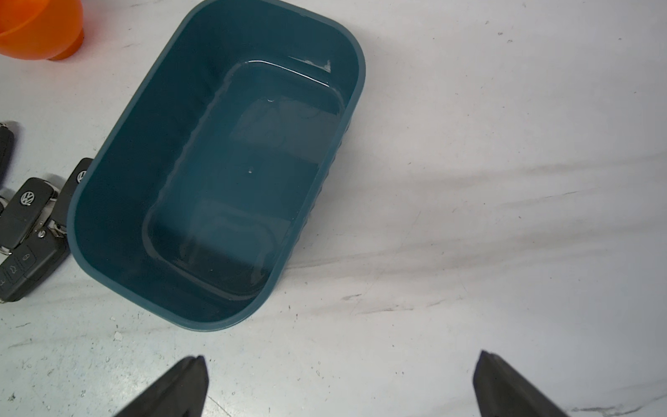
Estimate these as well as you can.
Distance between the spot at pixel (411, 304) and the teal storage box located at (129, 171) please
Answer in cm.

26.3

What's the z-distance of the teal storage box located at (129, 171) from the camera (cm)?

23.9

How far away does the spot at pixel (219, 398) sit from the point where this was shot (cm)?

23.3

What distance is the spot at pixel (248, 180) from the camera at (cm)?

27.4

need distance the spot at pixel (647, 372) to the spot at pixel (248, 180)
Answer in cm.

37.3

